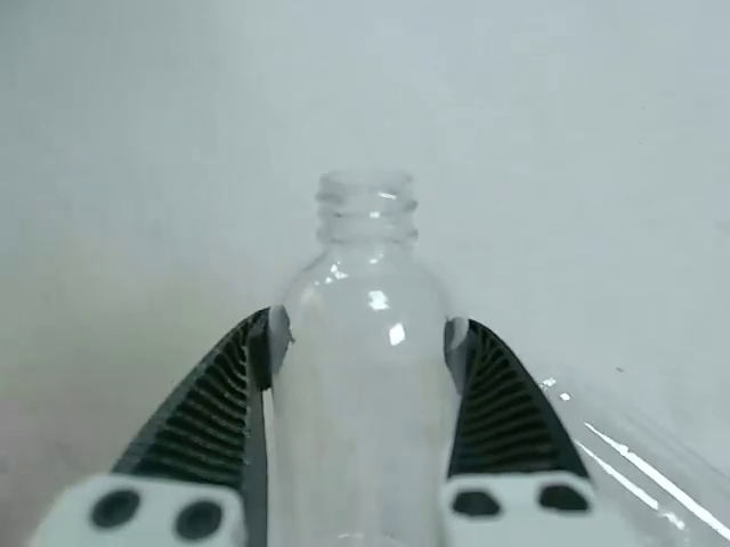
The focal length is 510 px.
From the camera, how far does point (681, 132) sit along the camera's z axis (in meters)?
0.27

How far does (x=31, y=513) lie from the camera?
22.5cm

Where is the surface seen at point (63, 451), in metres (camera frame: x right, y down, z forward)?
(-0.140, 0.080, 0.232)

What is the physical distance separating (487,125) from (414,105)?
0.04 meters

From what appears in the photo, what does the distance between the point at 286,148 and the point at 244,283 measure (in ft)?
0.25

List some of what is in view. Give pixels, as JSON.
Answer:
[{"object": "clear bottle", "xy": [363, 262]}]

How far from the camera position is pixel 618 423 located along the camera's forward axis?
0.23 m

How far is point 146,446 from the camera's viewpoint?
84 millimetres

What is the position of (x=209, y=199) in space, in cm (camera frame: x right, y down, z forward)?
(-8.5, -3.8, 26.5)

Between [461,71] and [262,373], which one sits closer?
[262,373]

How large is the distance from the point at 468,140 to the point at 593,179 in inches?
2.62

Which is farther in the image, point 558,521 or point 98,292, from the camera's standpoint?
point 98,292

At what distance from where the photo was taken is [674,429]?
230 millimetres

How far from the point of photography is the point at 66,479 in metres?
0.23

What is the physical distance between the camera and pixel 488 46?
0.29m

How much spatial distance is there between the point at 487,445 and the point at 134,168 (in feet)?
0.81

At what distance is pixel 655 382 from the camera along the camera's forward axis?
23.5 cm

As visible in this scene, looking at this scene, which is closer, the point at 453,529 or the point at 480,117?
the point at 453,529
